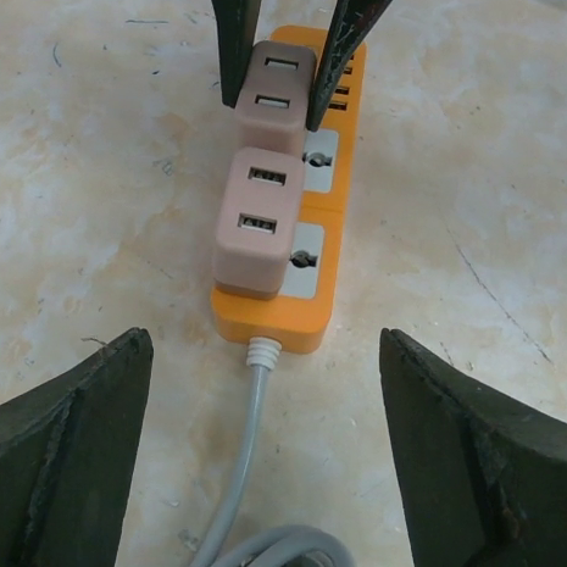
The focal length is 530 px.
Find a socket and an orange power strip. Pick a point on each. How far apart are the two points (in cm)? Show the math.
Socket: at (256, 222), depth ≈ 17.4 cm
Orange power strip: at (288, 317), depth ≈ 20.8 cm
Difference in the image plane ≈ 3.6 cm
Depth difference = 20.8 − 17.4 = 3.4 cm
Distance = √(difference in the image plane² + depth difference²) = √(3.6² + 3.4²) = 5.0 cm
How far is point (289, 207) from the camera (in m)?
0.174
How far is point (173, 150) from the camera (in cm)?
27.2
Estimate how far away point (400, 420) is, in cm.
12.4
